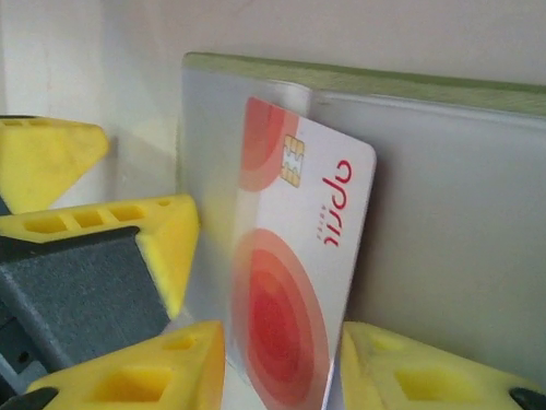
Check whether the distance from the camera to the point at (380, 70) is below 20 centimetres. Yes
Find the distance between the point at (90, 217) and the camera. 13.2 centimetres
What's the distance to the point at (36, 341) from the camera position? 11.4 centimetres
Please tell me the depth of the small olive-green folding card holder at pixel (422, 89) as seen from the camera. 8.9 centimetres
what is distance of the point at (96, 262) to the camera 11.6 centimetres
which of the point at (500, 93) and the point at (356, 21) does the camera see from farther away The point at (356, 21)
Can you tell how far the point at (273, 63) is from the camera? 12.4 centimetres
